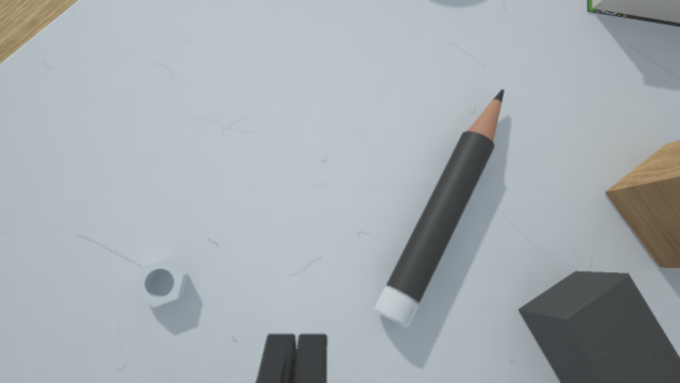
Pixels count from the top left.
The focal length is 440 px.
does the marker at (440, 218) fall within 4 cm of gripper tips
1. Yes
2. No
2
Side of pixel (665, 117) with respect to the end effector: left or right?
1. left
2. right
2
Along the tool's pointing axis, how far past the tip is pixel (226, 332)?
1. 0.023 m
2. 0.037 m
2
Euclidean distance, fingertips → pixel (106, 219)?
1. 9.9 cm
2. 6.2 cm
1
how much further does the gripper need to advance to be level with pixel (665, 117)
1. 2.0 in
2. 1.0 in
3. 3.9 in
3
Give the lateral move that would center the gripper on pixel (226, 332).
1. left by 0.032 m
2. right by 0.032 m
1
